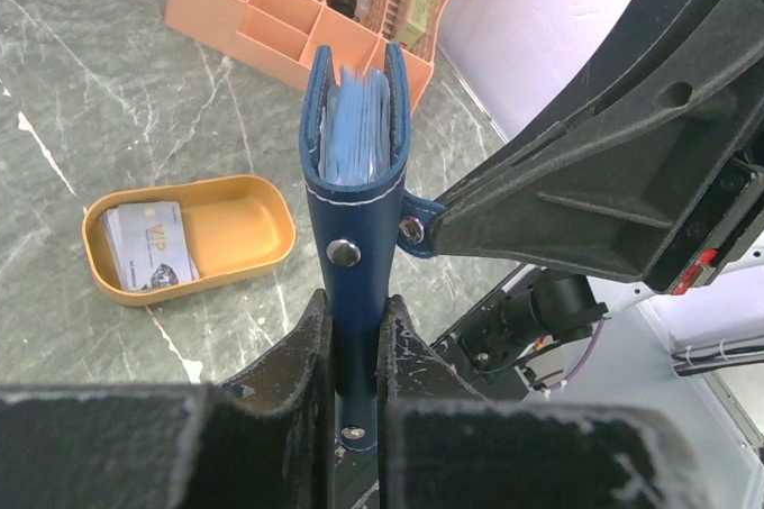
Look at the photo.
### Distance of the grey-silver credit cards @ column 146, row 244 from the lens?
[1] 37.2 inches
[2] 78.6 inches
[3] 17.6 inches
[3]

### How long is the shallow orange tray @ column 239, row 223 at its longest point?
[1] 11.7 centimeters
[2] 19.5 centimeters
[2]

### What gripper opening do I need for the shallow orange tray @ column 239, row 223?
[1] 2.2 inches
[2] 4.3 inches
[2]

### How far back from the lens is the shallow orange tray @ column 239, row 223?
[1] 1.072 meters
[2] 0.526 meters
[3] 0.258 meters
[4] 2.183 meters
[2]

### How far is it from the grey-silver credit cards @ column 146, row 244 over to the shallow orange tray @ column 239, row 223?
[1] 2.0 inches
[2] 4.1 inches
[2]

